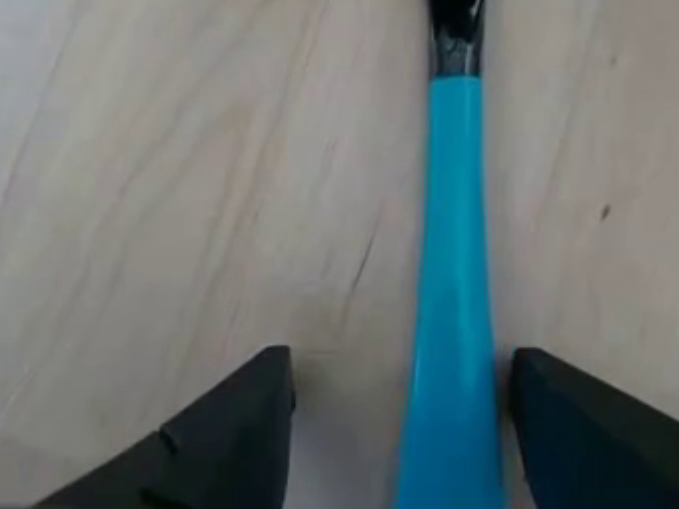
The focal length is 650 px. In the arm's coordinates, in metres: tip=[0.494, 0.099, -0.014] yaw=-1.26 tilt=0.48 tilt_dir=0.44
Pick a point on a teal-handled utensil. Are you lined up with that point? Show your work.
Teal-handled utensil: pixel (450, 312)
Where the gripper would land: (413, 380)
Error right in the picture ≈ 0.006 m
Error up in the picture ≈ 0.011 m
Picture right, in the arm's axes = (cos(yaw), sin(yaw)) = (cos(-1.26), sin(-1.26)) = (0.306, -0.952)
Picture up, in the arm's axes = (-sin(yaw), cos(yaw)) = (0.952, 0.306)
Move = error right · picture right + error up · picture up = 0.006 · (0.306, -0.952) + 0.011 · (0.952, 0.306) = (0.012, -0.002) m
Target = tip + move = (0.494, 0.099) + (0.012, -0.002) = (0.506, 0.097) m
Length of the move = √(0.012² + (-0.002)²) = 0.012 m
Lined up (within 0.02 m)? 0.012 < 0.02, so yes
